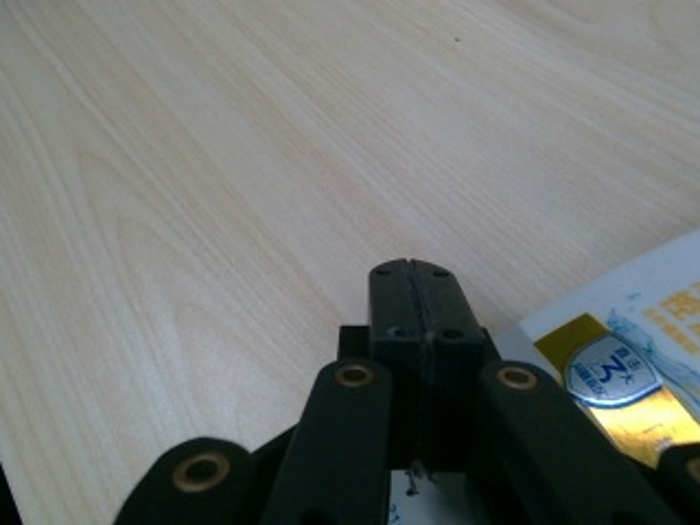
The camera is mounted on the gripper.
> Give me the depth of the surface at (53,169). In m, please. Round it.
about 0.19 m
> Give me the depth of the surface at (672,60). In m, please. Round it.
about 0.14 m
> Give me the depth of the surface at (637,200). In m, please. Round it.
about 0.13 m
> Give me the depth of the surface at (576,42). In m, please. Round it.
about 0.15 m
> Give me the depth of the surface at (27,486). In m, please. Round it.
about 0.14 m
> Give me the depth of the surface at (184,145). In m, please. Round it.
about 0.18 m
